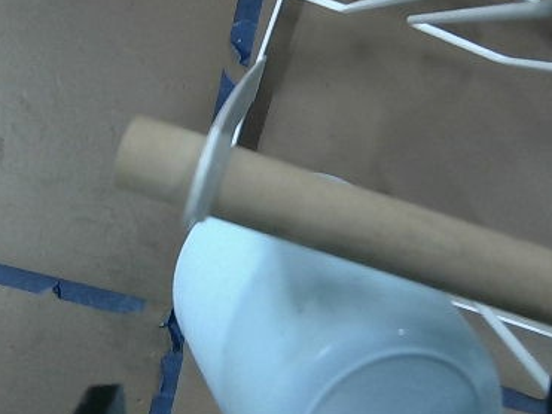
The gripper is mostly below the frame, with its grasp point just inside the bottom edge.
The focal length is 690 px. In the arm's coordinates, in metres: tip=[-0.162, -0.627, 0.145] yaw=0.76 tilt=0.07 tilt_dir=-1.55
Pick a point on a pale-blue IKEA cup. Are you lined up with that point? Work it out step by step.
Pale-blue IKEA cup: at (308, 365)
Spot straight below the gripper: (333, 403)
Error right in the picture ~ -0.005 m
Error up in the picture ~ 0.016 m
Picture right, in the arm's axes = (cos(yaw), sin(yaw)) = (cos(0.76), sin(0.76)) = (0.725, 0.689)
Picture up, in the arm's axes = (-sin(yaw), cos(yaw)) = (-0.689, 0.725)
Move = error right * picture right + error up * picture up = -0.005 * (0.725, 0.689) + 0.016 * (-0.689, 0.725) = (-0.015, 0.008) m
Target = tip + move = (-0.162, -0.627) + (-0.015, 0.008) = (-0.177, -0.619) m
Distance to move = sqrt((-0.015)**2 + 0.008**2) = 0.017 m
Lined up (within 0.02 m)? 0.017 < 0.02, so yes
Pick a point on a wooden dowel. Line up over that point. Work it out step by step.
Wooden dowel: at (472, 253)
Spot straight below the gripper: (333, 403)
Error right in the picture ~ 0.024 m
Error up in the picture ~ 0.046 m
Picture right, in the arm's axes = (cos(yaw), sin(yaw)) = (cos(0.76), sin(0.76)) = (0.725, 0.689)
Picture up, in the arm's axes = (-sin(yaw), cos(yaw)) = (-0.689, 0.725)
Move = error right * picture right + error up * picture up = 0.024 * (0.725, 0.689) + 0.046 * (-0.689, 0.725) = (-0.014, 0.050) m
Target = tip + move = (-0.162, -0.627) + (-0.014, 0.050) = (-0.176, -0.577) m
Distance to move = sqrt((-0.014)**2 + 0.050**2) = 0.052 m
Lined up to begin with (within 0.02 m)? 0.052 >= 0.02, so no
